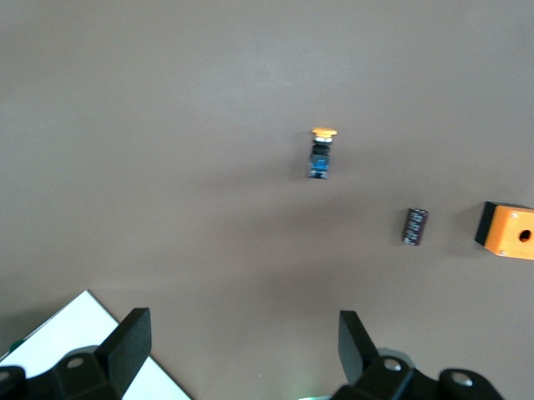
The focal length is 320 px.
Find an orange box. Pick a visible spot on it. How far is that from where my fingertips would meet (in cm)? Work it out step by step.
Where the fingertips would meet: pixel (247, 318), depth ≈ 16.4 cm
Orange box: pixel (505, 231), depth ≈ 51.1 cm
Forward = object depth - fingertip depth = 51.1 - 16.4 = 34.7 cm
Right of the fingertips ≈ 38.8 cm
Down from the fingertips ≈ -1.2 cm
Distance = √(forward² + right² + down²) = √(34.7² + 38.8² + (-1.2)²) = 52.1 cm
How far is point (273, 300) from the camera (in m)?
0.63
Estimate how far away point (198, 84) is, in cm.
52.9
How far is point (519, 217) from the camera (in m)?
0.51
